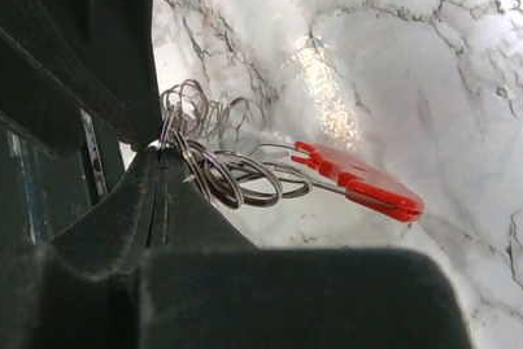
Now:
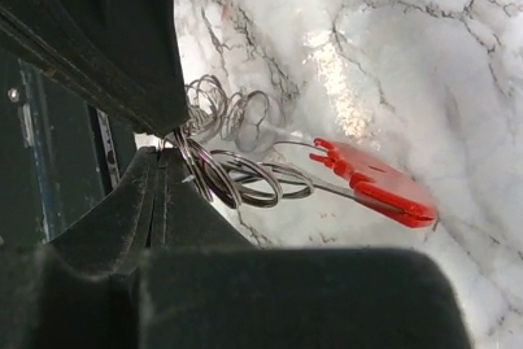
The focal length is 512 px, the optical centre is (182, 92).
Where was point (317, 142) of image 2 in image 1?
[297, 144]
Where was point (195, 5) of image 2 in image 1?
[176, 13]
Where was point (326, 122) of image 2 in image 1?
[305, 125]
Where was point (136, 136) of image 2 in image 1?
[121, 144]
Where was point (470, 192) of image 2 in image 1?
[443, 189]
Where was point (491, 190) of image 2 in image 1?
[462, 186]
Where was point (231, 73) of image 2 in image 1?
[212, 78]
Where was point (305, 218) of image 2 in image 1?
[286, 219]
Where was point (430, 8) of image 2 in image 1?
[401, 12]
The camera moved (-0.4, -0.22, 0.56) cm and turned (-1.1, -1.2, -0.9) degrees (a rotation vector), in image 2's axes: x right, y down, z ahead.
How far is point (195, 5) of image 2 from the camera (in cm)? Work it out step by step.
Same point in image 1: (176, 13)
Lens distortion: small
Corrected for the turn = (176, 13) rotated by (1.1, 1.2, 0.9) degrees = (188, 3)
Parallax in x = 188 - 195 = -7 px, too small to triangulate
Depth ≈ 32.0 cm
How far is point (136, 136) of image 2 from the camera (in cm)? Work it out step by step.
Same point in image 1: (121, 144)
Lens distortion: small
Corrected for the turn = (121, 144) rotated by (1.1, 1.2, 0.9) degrees = (131, 133)
Parallax in x = 131 - 136 = -5 px, too small to triangulate
Depth ≈ 33.6 cm
